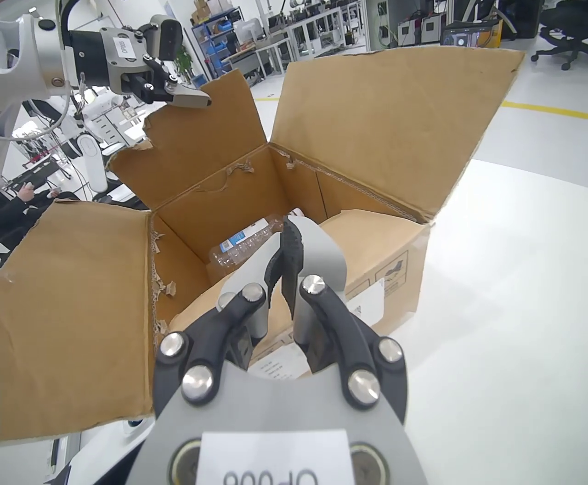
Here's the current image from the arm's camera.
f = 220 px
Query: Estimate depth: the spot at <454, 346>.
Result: 9.2 in
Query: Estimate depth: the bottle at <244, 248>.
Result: 14.7 in
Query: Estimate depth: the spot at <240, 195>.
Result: 15.8 in
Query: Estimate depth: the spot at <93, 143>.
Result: 68.0 in
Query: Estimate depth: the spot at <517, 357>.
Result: 8.1 in
